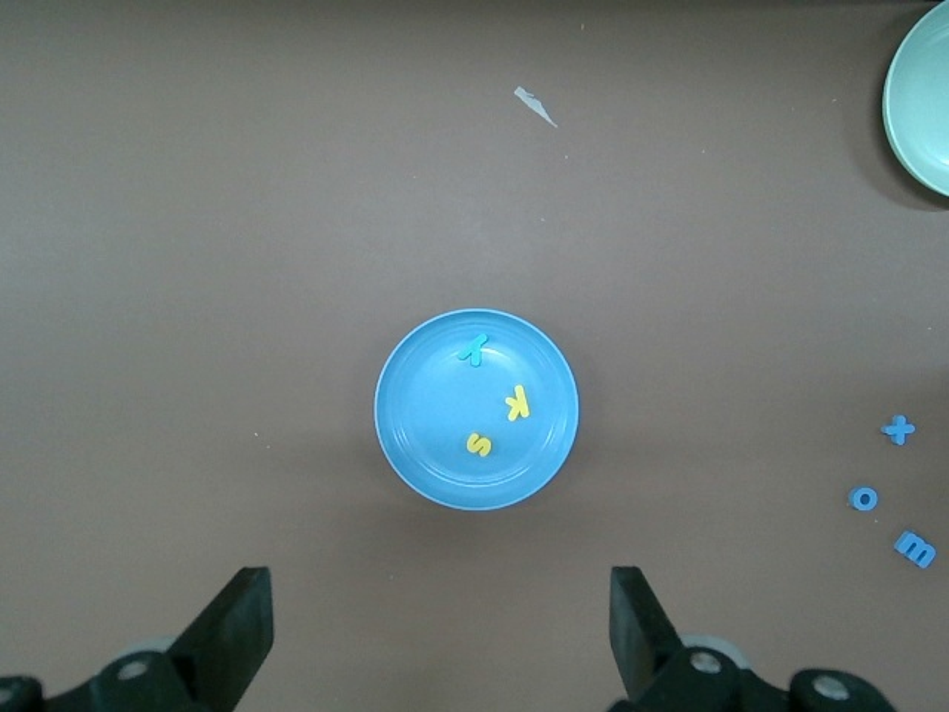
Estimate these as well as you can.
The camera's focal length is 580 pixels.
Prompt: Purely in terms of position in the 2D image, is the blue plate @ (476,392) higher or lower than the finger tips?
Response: Higher.

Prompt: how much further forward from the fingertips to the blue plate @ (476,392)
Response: 41.2 cm forward.

